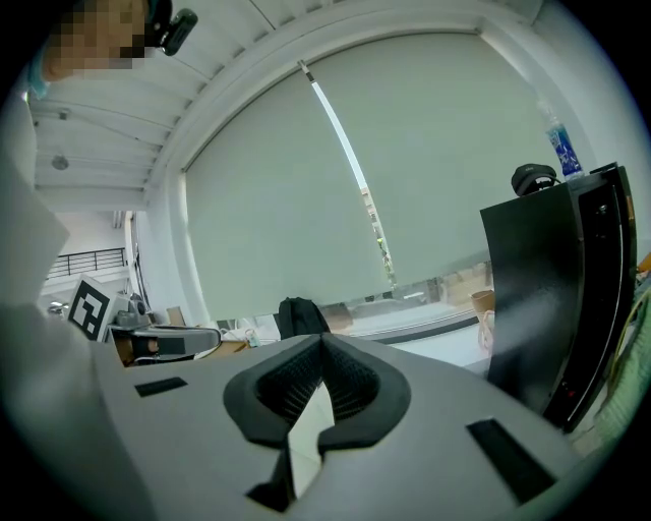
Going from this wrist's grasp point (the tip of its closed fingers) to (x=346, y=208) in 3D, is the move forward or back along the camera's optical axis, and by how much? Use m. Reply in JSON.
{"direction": "forward", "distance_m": 0.719}

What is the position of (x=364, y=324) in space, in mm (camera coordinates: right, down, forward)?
(315, 531, 1145)

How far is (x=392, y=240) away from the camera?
743 millimetres

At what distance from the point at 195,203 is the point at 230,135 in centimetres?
74.3

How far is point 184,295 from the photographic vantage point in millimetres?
1158

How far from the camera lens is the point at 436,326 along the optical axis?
0.781 metres

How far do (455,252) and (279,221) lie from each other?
3.386ft

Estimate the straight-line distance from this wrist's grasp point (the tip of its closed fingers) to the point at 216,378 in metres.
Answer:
0.072

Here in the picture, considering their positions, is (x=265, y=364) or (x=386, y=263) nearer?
(x=265, y=364)

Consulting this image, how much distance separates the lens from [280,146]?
903 mm

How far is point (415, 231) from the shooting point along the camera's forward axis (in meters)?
0.699

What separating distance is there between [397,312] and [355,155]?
1.128m

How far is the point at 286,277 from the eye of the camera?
0.985 metres

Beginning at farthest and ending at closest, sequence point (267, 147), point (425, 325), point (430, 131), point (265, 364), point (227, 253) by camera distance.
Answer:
point (227, 253) → point (267, 147) → point (425, 325) → point (430, 131) → point (265, 364)

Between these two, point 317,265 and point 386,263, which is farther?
point 317,265

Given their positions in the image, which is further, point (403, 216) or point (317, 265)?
point (317, 265)

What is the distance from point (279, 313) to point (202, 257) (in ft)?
3.313

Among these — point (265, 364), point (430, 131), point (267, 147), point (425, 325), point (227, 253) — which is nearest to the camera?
point (265, 364)

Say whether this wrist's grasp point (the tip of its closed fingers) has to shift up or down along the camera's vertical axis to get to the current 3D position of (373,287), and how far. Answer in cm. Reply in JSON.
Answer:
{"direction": "down", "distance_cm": 11.8}

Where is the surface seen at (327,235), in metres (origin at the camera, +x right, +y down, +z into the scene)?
(0.011, -0.127, 0.878)

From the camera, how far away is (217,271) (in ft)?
3.917

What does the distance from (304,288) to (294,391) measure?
906 mm

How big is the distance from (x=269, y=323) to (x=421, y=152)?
155.0 cm

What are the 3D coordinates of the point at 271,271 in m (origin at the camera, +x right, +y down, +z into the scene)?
(-0.371, 0.093, 1.015)

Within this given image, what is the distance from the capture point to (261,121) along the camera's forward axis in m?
0.930

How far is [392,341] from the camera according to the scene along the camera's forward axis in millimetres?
866

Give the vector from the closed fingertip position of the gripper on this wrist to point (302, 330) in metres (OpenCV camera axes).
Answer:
(-0.130, 0.390, 0.771)
